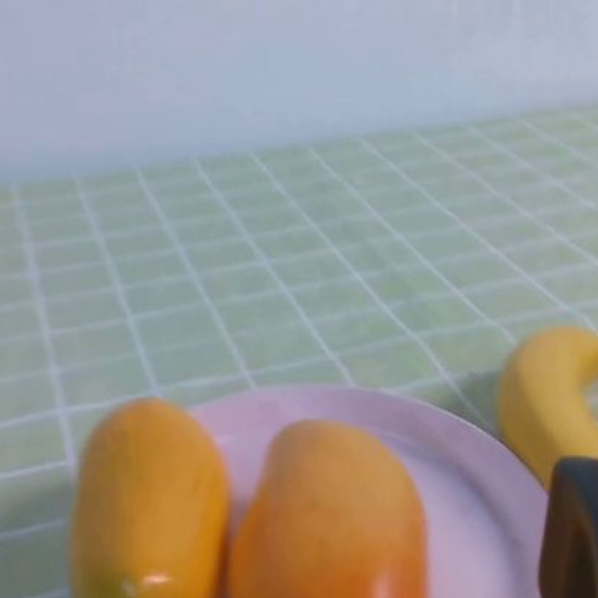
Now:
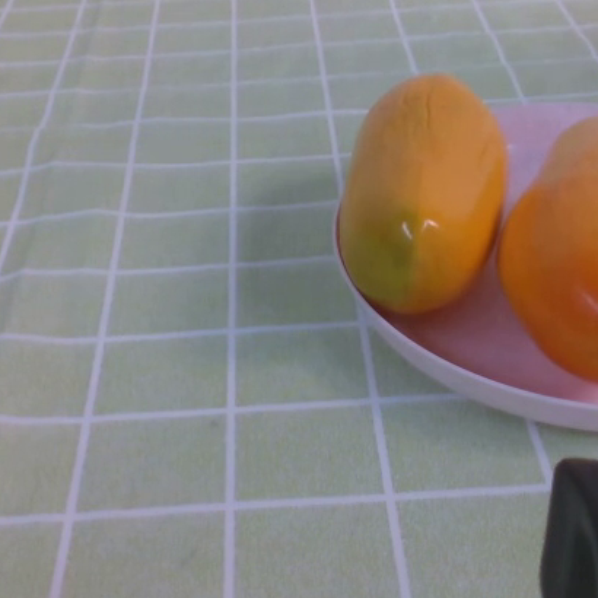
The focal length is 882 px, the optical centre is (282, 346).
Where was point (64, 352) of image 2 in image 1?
out of view
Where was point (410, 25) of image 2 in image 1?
[135, 302]
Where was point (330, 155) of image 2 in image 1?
[65, 461]
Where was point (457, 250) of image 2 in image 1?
[185, 596]
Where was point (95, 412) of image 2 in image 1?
out of view
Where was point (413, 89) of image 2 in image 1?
[127, 423]
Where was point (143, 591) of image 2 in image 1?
out of view
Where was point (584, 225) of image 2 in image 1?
[296, 560]
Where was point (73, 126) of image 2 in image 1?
out of view
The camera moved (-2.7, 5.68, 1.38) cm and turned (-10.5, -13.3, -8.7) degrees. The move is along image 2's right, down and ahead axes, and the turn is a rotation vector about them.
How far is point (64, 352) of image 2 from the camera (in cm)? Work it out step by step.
In image 1: out of view, so can't triangulate
Estimated depth ≈ 32.3 cm
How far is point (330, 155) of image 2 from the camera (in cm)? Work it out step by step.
In image 1: (65, 461)
Lens distortion: small
With the camera's turn undone = (65, 461) rotated by (10.5, 13.3, 8.7) degrees = (272, 280)
Parallax in y = 280 − 155 = 125 px
Pixels from centre = 280 − 346 = -66 px
Depth = (focal length × move down − pixels from centre × move ahead) ÷ parallax = (882 × 5.68 − (-66) × 1.38) ÷ 125 = (5009.76 − (-91.08)) ÷ 125 = 5100.84 ÷ 125 = 40.8 cm
